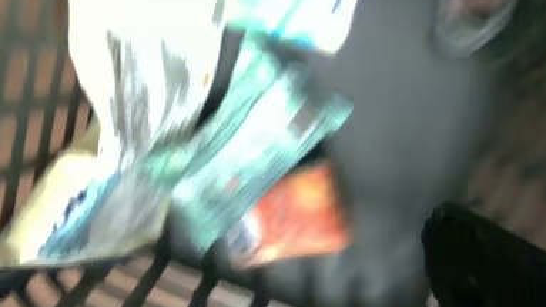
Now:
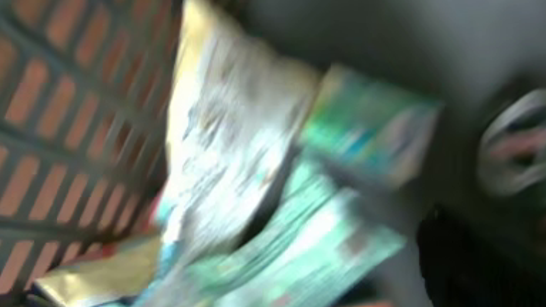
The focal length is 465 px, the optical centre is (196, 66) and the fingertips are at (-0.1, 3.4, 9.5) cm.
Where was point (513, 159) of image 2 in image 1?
[473, 12]
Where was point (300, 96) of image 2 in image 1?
out of view
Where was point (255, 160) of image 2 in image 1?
[181, 68]
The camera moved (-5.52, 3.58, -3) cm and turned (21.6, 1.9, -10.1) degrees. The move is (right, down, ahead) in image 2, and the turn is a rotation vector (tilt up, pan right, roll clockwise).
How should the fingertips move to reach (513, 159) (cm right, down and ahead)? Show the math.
Match in image 1: (473, 12)
Lens distortion: small
With the camera's turn undone = (473, 12) rotated by (-21.6, -1.9, 10.1) degrees = (455, 240)
Shift in y = 240 - 159 = 81 px
Pixels from centre = 240 - 66 = 174 px
Depth = (focal length * move down - pixels from centre * move ahead) / shift = (465 * 3.58 - 174 * (-3)) / 81 = (1664.7 - (-522)) / 81 = 2186.7 / 81 = 27.0 cm
Right of the camera ≈ 18.7 cm
Down from the camera ≈ 5.4 cm
From the fingertips = (right, down, depth) - fingertips = (18.7, 5.4, 27.0) - (-0.1, 3.4, 9.5) = (18.8, 2.0, 17.5) cm
Would the fingertips close on that exact spot? no
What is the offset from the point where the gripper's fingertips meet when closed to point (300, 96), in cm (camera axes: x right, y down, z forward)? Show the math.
Match in image 1: out of view, so can't triangulate
Estimated depth ≈ 30.1 cm
Right of the camera = (x - centre x) * depth / focal length = (300 - 196) * 30.1 / 465 = 6.7 cm
Down from the camera = (y - centre y) * depth / focal length = (96 - 66) * 30.1 / 465 = 1.9 cm
From the fingertips = (right, down, depth) - fingertips = (6.7, 1.9, 30.1) - (-0.1, 3.4, 9.5) = (6.8, -1.5, 20.6) cm
Would the fingertips close on that exact spot? no
